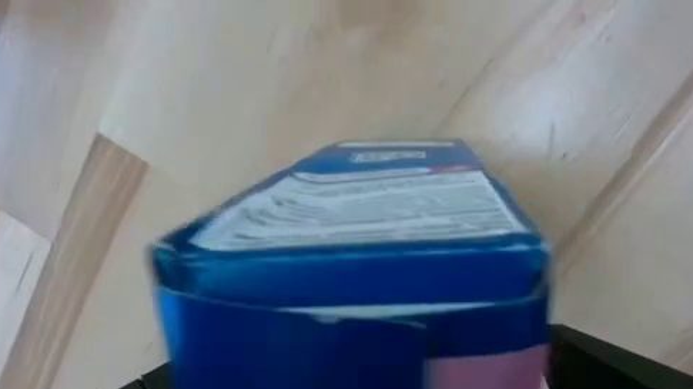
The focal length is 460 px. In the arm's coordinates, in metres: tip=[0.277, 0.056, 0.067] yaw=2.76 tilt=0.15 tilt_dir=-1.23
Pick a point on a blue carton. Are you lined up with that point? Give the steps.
Blue carton: at (358, 328)
Going straight down, the gripper lands at: (404, 341)
Error right in the picture: about -0.004 m
Error up in the picture: about 0.025 m
Picture right, in the arm's axes = (cos(yaw), sin(yaw)) = (cos(2.76), sin(2.76)) = (-0.928, 0.372)
Picture up, in the arm's axes = (-sin(yaw), cos(yaw)) = (-0.372, -0.928)
Move = error right * picture right + error up * picture up = -0.004 * (-0.928, 0.372) + 0.025 * (-0.372, -0.928) = (-0.006, -0.025) m
Target = tip + move = (0.277, 0.056) + (-0.006, -0.025) = (0.271, 0.031) m
Distance to move = sqrt((-0.006)^2 + (-0.025)^2) = 0.026 m
Lined up (within 0.02 m)? 0.026 >= 0.02, so no
